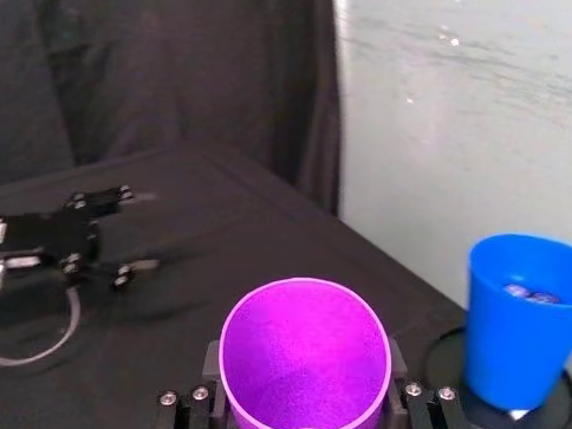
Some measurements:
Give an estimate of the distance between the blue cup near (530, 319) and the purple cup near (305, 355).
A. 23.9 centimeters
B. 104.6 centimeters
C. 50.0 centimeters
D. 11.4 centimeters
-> D
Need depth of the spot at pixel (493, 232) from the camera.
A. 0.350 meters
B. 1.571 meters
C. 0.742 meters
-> C
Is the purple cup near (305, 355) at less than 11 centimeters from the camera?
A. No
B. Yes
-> A
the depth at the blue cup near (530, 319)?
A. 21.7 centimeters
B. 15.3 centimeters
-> A
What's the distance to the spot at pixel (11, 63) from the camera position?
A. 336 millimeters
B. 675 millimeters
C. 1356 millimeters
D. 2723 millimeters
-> B
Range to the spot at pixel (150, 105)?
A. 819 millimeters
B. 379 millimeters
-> A
